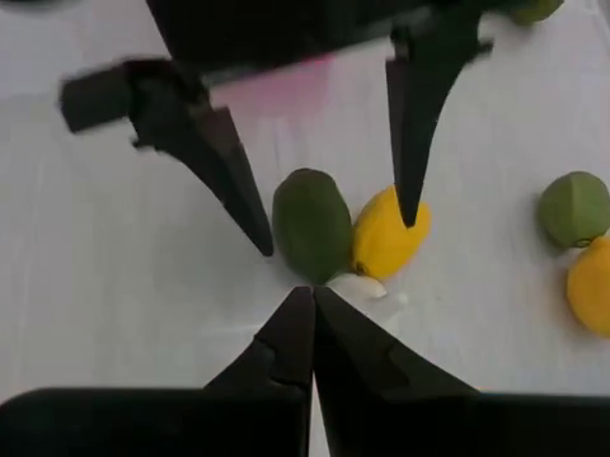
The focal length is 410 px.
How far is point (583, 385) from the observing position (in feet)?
0.974

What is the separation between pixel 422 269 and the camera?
1.001ft

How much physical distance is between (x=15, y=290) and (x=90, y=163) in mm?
99

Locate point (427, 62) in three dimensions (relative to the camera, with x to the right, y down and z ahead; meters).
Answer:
(0.043, -0.059, 0.149)

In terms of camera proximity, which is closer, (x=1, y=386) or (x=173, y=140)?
(x=173, y=140)

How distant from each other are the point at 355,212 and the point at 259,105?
0.115 m

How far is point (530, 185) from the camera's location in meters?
0.352

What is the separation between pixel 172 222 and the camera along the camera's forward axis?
0.281m

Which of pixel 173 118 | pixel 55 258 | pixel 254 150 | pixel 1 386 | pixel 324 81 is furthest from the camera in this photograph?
pixel 324 81

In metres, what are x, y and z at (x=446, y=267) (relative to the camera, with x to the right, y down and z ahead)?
(0.103, 0.028, 0.310)

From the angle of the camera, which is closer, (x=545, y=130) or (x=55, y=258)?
(x=55, y=258)

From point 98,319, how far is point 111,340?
0.016 m

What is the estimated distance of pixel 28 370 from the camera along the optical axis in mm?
231

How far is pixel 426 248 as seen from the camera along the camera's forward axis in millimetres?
312

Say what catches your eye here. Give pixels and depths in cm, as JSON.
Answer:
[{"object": "yellow fruit", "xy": [385, 238], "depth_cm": 26.2}, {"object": "olive-green oval fruit", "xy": [311, 225], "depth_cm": 25.3}]

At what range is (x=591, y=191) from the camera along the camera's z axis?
31.2 centimetres

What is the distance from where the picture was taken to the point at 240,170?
0.604ft

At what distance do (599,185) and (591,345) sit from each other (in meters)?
0.117
